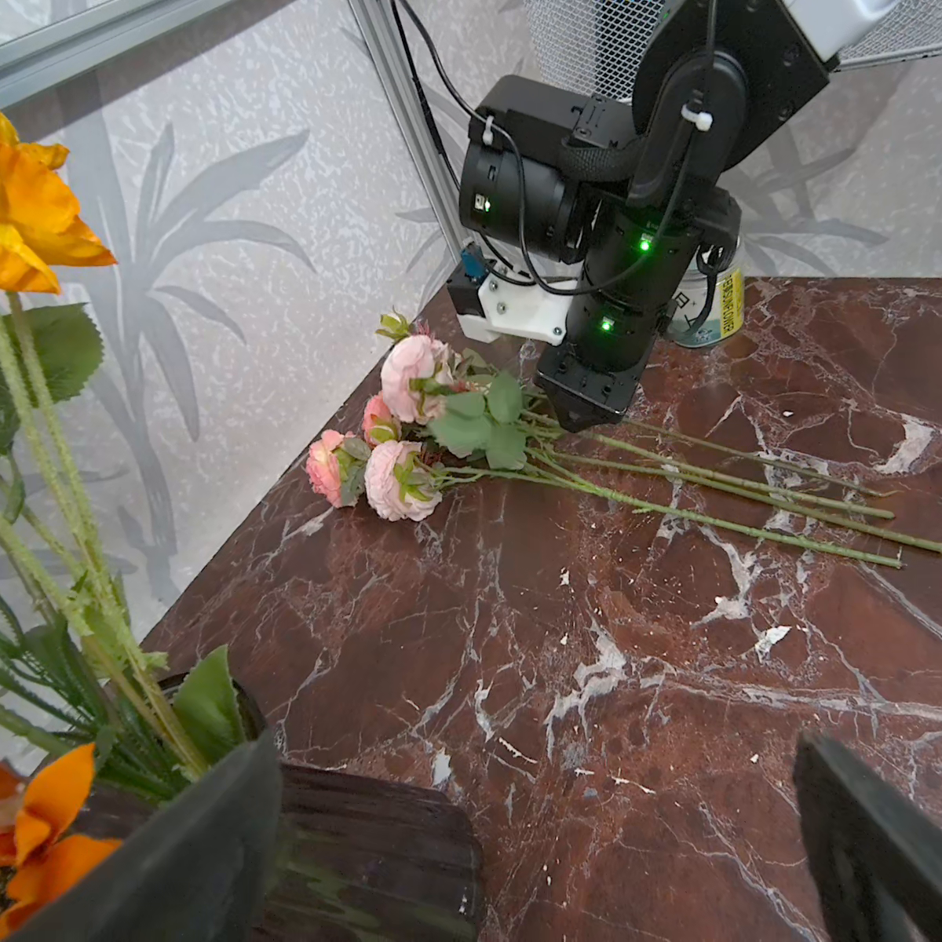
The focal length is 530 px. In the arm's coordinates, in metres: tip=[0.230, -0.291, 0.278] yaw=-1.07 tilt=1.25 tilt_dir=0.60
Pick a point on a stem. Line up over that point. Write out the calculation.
Stem: pixel (741, 482)
Going straight down, the gripper lands at: (683, 930)
Error right in the picture ≈ 0.100 m
Error up in the picture ≈ 0.272 m
Picture right, in the arm's axes = (cos(yaw), sin(yaw)) = (cos(-1.07), sin(-1.07)) = (0.480, -0.877)
Picture up, in the arm's axes = (-sin(yaw), cos(yaw)) = (0.877, 0.480)
Move = error right × picture right + error up × picture up = 0.100 × (0.480, -0.877) + 0.272 × (0.877, 0.480) = (0.287, 0.043) m
Target = tip + move = (0.230, -0.291) + (0.287, 0.043) = (0.517, -0.248) m
Distance to move = √(0.287² + 0.043²) = 0.290 m
Lined up before moving (within 0.02 m)? 0.290 ≥ 0.02, so no
